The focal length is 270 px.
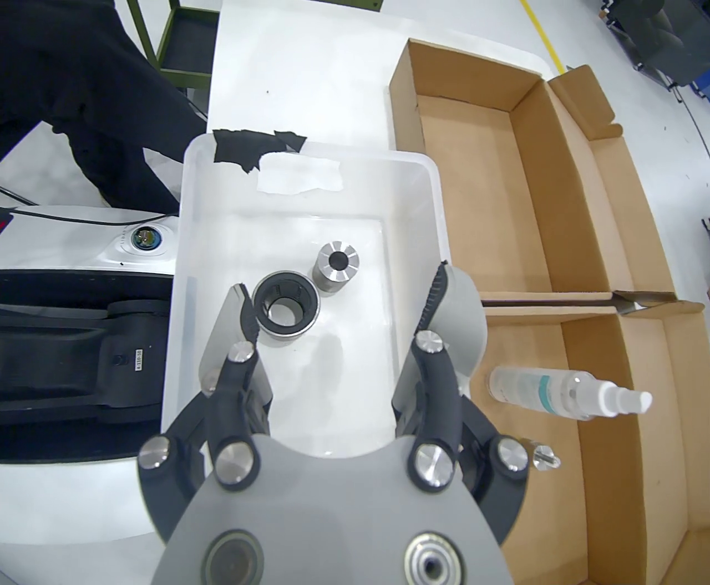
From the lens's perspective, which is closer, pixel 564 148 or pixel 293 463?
pixel 293 463

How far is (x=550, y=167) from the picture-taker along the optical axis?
13.35 inches

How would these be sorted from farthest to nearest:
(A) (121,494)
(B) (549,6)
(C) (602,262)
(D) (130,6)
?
(B) (549,6) > (D) (130,6) > (A) (121,494) > (C) (602,262)

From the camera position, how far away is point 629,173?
41.1 cm

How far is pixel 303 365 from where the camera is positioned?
0.257m

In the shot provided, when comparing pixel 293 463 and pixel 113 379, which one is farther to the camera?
pixel 113 379

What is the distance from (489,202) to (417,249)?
180 mm

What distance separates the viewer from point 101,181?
52.9 centimetres

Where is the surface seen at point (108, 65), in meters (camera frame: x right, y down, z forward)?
(-0.319, -0.288, 0.322)

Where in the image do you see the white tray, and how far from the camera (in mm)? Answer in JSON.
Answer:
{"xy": [222, 244], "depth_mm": 268}

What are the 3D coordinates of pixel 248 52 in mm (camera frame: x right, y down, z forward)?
(-129, -301, 336)

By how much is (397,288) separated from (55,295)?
657mm

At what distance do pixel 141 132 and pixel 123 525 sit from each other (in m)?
0.618

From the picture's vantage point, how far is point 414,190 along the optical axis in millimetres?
245

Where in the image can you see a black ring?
(287, 304)

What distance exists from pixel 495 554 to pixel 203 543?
0.175ft

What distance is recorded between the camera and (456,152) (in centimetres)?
35.9

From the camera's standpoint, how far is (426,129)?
358mm

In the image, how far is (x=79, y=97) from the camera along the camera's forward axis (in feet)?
1.047
